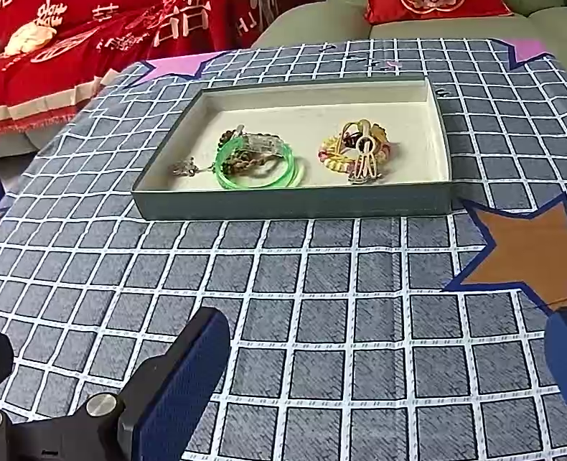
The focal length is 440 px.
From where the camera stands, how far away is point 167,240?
39.3 centimetres

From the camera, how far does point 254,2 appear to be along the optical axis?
1.079 metres

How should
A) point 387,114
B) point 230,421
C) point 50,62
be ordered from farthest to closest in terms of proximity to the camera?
point 50,62 > point 387,114 > point 230,421

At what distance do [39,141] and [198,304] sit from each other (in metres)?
1.491

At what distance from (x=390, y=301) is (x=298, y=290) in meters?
0.068

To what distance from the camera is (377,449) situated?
228 millimetres

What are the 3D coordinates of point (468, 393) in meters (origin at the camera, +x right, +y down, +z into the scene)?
(0.107, 0.102, 0.240)

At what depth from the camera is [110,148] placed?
0.544 m

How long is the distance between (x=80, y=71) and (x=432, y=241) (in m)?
1.288

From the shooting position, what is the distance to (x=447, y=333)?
0.896 feet

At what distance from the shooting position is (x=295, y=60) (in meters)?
0.659

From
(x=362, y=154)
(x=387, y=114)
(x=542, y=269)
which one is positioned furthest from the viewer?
(x=387, y=114)

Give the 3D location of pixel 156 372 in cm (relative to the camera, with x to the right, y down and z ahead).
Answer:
(-2.8, 3.0, 8.9)

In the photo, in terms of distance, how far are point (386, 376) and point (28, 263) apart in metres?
0.366

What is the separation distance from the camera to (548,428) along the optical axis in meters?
0.207

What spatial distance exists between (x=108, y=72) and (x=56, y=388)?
1.139 meters

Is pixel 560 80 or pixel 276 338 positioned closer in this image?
pixel 276 338

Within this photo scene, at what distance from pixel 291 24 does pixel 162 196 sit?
0.726 m

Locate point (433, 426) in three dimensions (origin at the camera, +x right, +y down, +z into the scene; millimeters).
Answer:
(82, 116, 230)

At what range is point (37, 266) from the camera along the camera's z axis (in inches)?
15.82

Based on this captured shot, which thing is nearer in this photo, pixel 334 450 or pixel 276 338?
pixel 334 450

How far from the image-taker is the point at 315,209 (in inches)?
14.62

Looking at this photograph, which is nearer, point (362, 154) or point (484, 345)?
point (484, 345)
